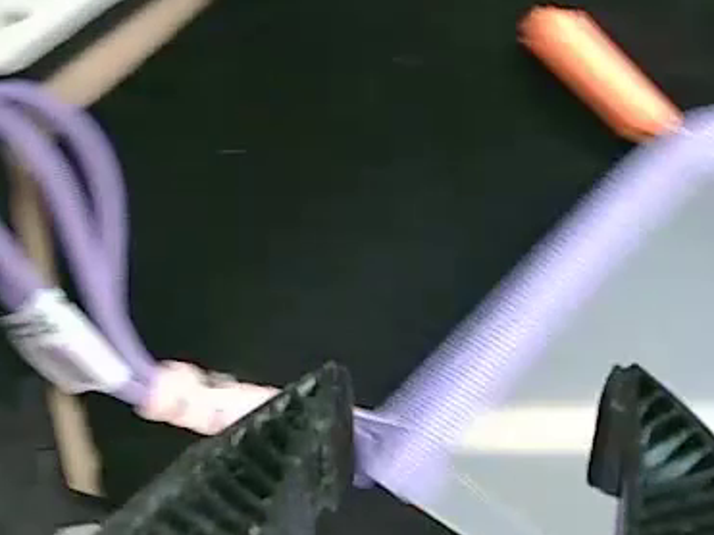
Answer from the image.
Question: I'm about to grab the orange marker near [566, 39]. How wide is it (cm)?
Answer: To fit around the orange marker near [566, 39], the fingers should spread 1.5 cm.

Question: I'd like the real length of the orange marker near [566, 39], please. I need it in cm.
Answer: The longest measurement of the orange marker near [566, 39] is around 4.6 cm.

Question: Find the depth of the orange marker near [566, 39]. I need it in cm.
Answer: The orange marker near [566, 39] has a depth from the camera of 22.0 cm.

